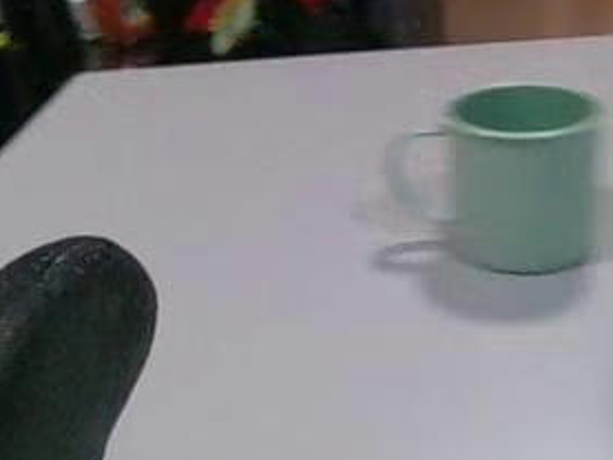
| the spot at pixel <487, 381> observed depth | 38.2 cm |
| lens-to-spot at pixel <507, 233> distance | 43.3 cm |
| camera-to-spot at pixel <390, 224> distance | 51.0 cm |
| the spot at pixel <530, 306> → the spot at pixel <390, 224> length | 11.0 cm |
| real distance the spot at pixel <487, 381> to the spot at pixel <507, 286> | 7.3 cm |
